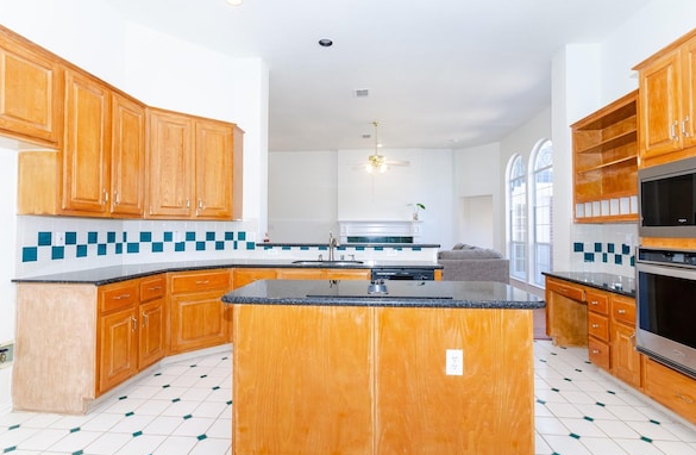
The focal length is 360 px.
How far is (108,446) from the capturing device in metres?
2.09

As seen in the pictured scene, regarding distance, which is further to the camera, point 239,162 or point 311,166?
point 311,166

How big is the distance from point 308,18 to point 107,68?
1.94 m

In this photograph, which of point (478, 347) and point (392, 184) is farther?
point (392, 184)

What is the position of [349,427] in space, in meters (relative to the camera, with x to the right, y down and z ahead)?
(0.00, 0.98, 1.79)

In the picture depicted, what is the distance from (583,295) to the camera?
3.26 meters

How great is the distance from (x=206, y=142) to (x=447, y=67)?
305cm

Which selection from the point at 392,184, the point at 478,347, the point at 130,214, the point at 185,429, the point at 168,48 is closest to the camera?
the point at 478,347

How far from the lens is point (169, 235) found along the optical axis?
12.7 ft

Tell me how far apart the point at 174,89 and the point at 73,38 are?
1.03 metres

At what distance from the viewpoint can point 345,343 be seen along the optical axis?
1.81 metres

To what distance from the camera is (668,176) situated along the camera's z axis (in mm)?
2390

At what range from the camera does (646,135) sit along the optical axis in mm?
2647

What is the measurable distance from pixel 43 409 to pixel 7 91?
2.08m

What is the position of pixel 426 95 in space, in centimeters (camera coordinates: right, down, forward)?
(119, -201, 552)

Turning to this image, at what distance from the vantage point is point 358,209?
9005 mm

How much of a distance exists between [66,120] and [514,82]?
5.13 meters

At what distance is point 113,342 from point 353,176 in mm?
7034

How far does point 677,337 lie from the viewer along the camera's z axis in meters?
2.29

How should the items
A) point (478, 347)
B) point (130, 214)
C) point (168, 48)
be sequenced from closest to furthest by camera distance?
point (478, 347)
point (130, 214)
point (168, 48)

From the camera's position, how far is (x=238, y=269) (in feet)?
12.2

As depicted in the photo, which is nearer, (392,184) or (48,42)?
(48,42)

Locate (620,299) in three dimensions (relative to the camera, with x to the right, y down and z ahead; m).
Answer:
(2.09, 0.55, 2.83)
